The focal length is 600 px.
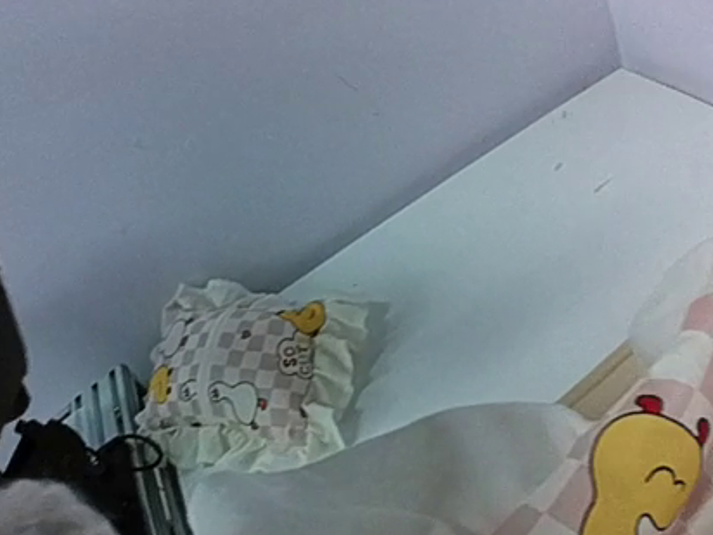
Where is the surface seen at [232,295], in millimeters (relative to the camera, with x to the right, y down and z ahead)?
(-129, 28, 612)

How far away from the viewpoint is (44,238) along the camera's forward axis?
542 millimetres

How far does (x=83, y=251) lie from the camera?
1.862 ft

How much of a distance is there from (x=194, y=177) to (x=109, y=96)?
0.121 meters

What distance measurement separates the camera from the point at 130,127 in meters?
0.529

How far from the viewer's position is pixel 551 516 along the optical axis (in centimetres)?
14.8

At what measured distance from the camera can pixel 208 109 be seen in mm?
552

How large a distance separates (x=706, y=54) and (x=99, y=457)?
792 mm

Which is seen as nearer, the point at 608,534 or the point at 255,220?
the point at 608,534

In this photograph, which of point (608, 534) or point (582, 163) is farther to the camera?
point (582, 163)

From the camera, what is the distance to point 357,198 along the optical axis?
670mm

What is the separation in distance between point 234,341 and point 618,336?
33.2 cm

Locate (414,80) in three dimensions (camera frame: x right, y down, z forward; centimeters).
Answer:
(6.3, -20.4, 62.5)

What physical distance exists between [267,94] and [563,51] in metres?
0.373

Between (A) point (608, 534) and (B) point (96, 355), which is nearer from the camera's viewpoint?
(A) point (608, 534)

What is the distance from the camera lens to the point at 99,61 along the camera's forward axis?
486mm

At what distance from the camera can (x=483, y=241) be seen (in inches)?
23.18

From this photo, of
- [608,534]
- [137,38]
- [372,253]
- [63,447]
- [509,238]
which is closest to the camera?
[608,534]

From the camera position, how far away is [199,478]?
0.519 meters

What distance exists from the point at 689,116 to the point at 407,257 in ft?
1.192

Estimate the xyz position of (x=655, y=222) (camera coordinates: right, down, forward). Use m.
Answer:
(0.279, -0.047, 0.510)

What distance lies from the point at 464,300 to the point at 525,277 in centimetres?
6.0

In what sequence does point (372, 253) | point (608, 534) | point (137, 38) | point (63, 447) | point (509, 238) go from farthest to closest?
point (372, 253), point (509, 238), point (137, 38), point (63, 447), point (608, 534)
